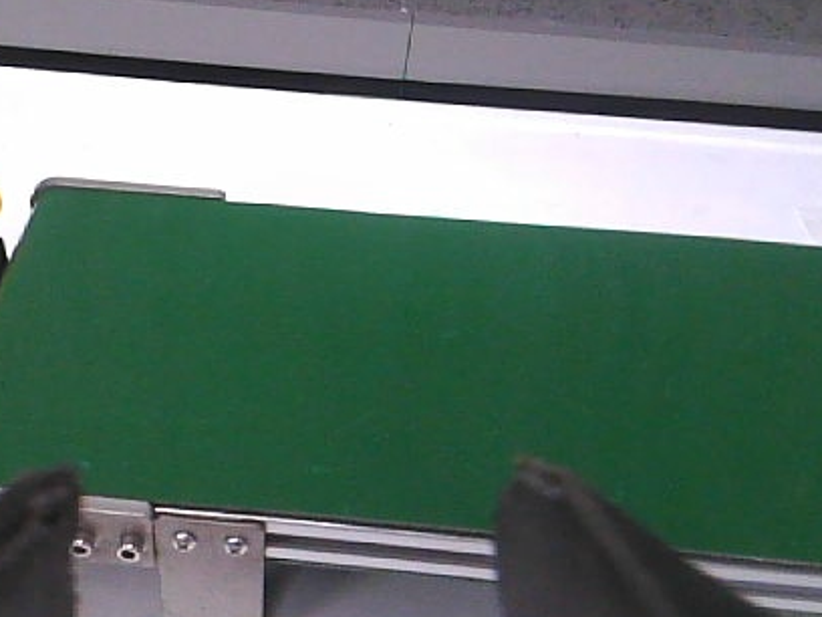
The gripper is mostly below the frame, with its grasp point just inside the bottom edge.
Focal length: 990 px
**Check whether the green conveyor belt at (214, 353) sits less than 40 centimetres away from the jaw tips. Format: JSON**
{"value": true}

